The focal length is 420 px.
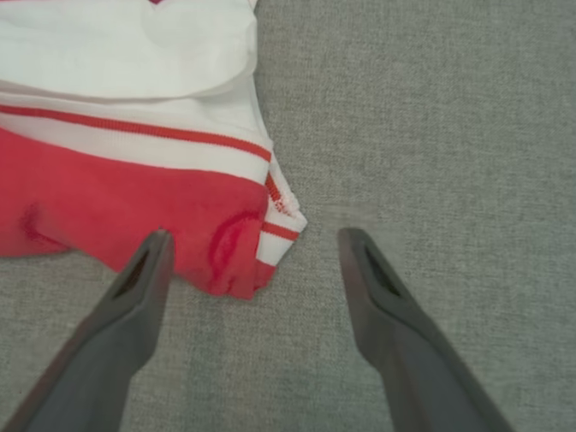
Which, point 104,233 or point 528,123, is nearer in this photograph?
point 104,233

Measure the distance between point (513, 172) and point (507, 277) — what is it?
0.133 ft

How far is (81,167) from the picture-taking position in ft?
0.443

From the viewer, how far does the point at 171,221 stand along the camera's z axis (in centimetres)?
13.3

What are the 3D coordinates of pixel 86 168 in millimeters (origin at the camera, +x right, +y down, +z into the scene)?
(-68, -16, 135)

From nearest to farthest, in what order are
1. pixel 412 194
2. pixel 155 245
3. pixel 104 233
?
pixel 155 245 < pixel 104 233 < pixel 412 194

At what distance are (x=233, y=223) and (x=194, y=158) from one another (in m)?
0.025

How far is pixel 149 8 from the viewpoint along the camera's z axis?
146mm

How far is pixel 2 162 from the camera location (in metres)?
0.134

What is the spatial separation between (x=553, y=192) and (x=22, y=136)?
194 mm

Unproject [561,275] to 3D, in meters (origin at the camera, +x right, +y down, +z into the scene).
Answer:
(0.096, 0.021, 0.160)

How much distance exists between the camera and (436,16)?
0.615ft

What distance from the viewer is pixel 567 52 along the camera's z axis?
0.187 m

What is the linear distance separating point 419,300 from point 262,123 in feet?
0.274

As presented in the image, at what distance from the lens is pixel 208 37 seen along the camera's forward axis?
0.466ft

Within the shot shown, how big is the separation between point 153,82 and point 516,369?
6.12 inches

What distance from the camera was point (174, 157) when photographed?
0.135 metres

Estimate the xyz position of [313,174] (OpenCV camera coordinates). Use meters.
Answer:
(0.009, -0.016, 0.162)

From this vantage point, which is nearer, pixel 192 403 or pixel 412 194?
pixel 192 403

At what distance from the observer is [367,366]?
0.148 m

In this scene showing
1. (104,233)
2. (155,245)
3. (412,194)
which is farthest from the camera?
(412,194)

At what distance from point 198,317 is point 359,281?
7.4 centimetres

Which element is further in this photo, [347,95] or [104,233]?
[347,95]
